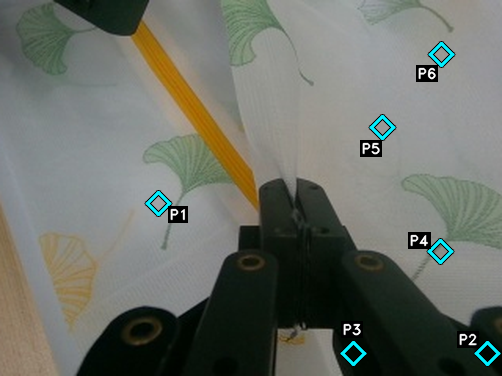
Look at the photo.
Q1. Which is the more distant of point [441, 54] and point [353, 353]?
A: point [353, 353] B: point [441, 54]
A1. B

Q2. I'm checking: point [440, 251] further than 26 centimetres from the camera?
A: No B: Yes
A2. A

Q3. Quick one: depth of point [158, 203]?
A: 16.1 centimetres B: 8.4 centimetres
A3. A

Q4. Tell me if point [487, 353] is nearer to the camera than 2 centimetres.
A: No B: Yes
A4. A

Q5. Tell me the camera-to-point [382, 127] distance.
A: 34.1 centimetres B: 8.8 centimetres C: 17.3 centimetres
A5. C

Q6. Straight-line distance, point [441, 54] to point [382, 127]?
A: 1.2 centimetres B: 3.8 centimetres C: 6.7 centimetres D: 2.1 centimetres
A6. C

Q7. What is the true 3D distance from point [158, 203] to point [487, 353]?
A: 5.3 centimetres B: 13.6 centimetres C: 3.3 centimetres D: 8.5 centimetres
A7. B

